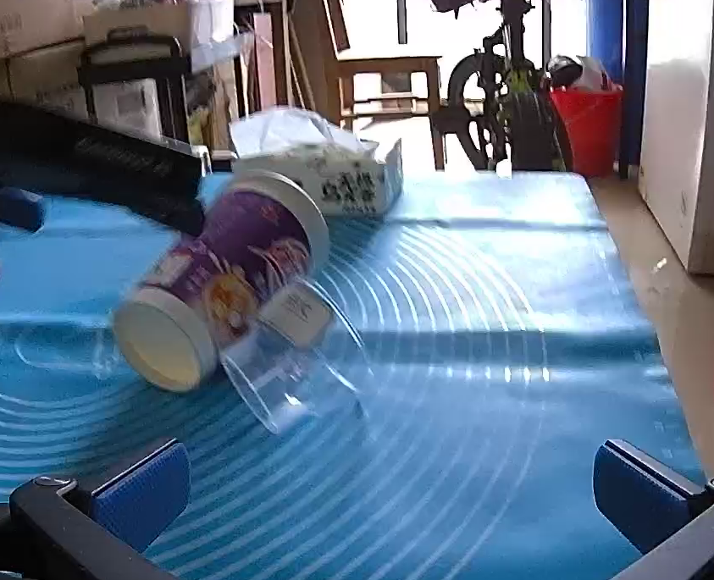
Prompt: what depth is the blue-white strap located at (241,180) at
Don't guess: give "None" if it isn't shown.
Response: None

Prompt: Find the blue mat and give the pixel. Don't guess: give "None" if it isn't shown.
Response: (489,383)

